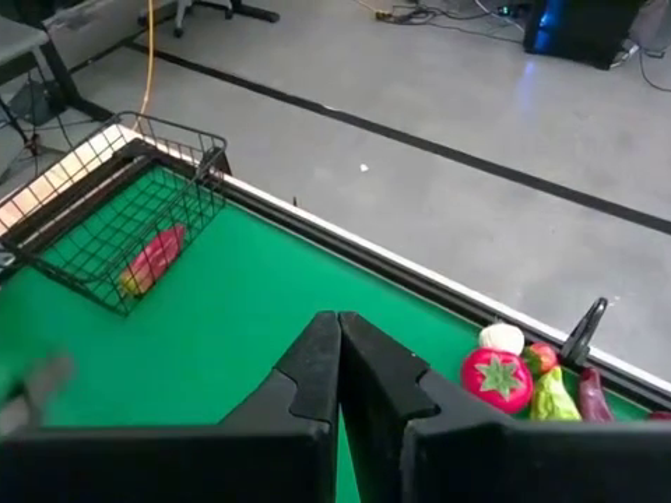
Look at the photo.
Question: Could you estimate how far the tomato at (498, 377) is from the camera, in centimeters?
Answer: Looks like 47.1 cm.

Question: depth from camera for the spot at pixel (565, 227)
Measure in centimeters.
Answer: Maybe 183.3 cm.

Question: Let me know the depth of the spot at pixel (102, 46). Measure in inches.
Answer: It's about 117.6 in away.

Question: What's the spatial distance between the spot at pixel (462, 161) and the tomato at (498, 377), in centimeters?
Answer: approx 176.9 cm

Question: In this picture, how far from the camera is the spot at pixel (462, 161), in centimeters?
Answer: The depth is 210.8 cm.

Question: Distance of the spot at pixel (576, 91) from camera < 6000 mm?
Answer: Yes

